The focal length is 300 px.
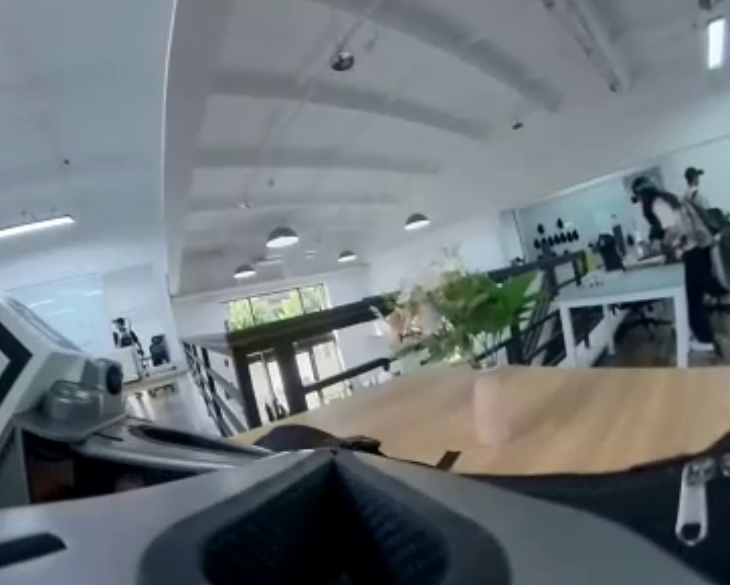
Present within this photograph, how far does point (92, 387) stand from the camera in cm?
12.0

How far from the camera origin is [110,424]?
0.391 ft

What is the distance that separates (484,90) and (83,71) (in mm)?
4775

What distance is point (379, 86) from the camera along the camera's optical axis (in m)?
3.52

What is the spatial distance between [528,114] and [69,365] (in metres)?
6.27

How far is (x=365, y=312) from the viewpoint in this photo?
3.560ft

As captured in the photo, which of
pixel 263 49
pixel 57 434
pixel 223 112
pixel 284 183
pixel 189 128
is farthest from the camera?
pixel 284 183

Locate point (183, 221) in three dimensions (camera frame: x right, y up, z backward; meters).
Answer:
(-1.767, 0.716, -2.654)

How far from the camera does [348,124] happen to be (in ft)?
13.72

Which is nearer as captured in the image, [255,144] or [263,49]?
[263,49]

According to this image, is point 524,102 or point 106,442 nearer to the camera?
point 106,442

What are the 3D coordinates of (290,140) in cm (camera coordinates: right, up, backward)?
(-105.6, 223.3, -414.2)

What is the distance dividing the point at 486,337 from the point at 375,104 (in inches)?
167.59

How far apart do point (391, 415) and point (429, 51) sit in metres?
3.89

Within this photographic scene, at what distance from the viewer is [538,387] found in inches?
24.42

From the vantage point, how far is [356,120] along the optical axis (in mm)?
4109

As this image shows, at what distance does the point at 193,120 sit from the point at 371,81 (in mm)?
2836

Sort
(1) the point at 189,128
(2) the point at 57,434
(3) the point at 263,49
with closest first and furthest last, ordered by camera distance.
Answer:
1. (2) the point at 57,434
2. (1) the point at 189,128
3. (3) the point at 263,49

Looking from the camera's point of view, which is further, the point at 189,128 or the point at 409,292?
the point at 189,128

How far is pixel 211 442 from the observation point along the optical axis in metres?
0.16

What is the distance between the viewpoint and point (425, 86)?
12.049 ft

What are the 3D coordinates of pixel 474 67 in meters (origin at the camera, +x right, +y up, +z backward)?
(1.437, 2.850, -3.364)

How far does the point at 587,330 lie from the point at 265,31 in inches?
160.91
